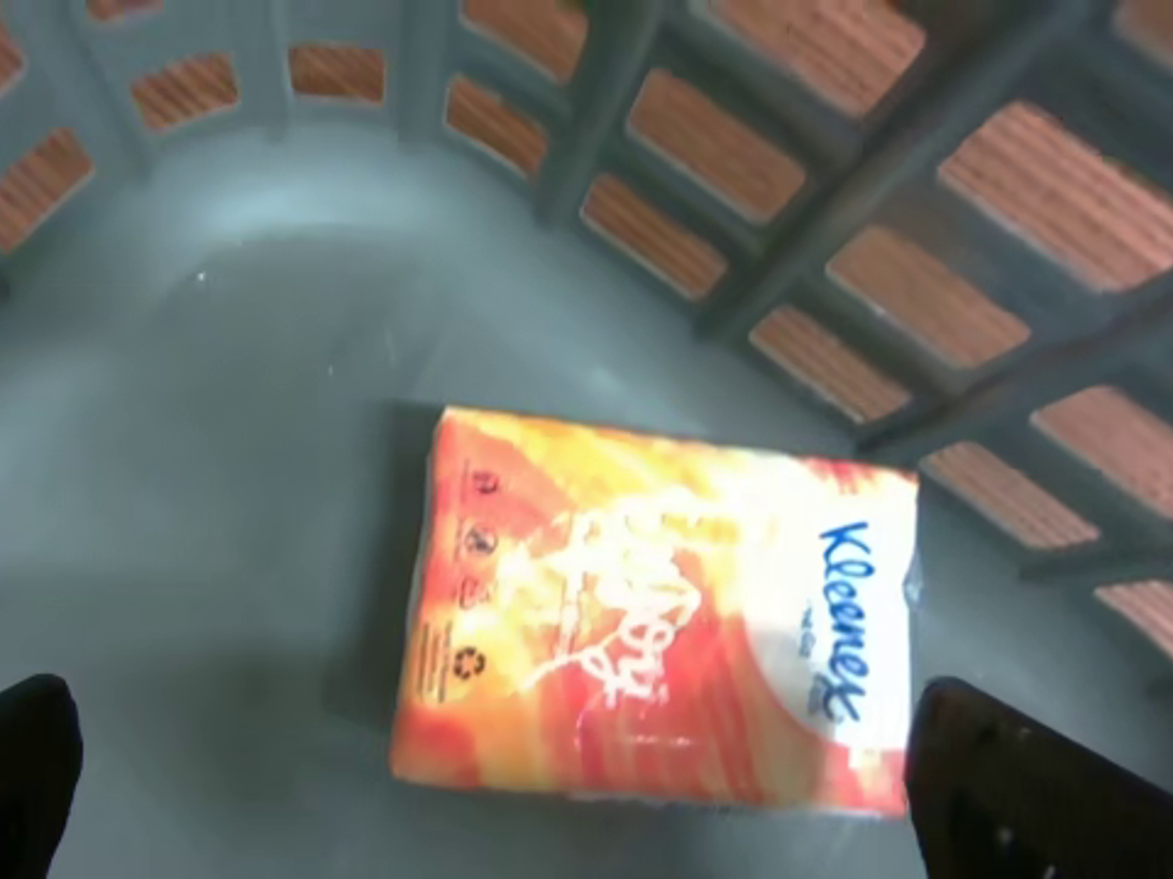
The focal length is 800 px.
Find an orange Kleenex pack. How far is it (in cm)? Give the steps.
Location: (661, 614)
Edges: (647, 796), (673, 441)
Apparent size = sqrt((673 - 647)^2 + (796 - 441)^2) = 356 px
Actual size: about 4.6 cm
Depth = focal length * actual size / apparent size = 800 * 4.6 / 356 = 10.3 cm
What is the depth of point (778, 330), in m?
0.133
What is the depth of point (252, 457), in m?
0.148
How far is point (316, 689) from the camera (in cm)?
14.0
